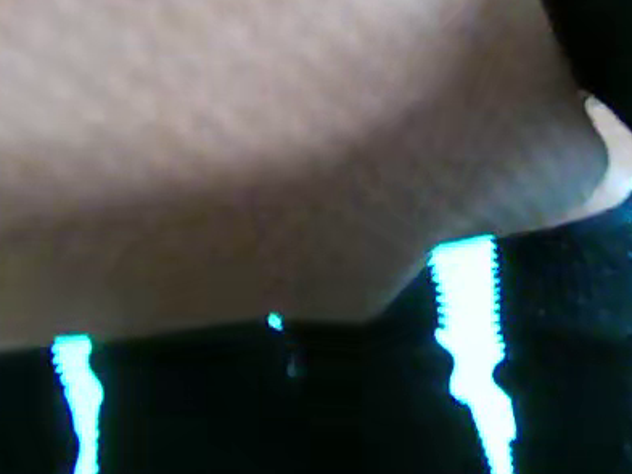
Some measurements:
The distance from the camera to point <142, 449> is 9.3 centimeters.
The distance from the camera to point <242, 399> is 9.6 centimeters.
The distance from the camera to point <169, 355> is 9.8 centimeters.
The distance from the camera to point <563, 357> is 10.1 centimeters.
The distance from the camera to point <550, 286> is 10.4 centimeters.
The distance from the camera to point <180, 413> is 9.4 centimeters.
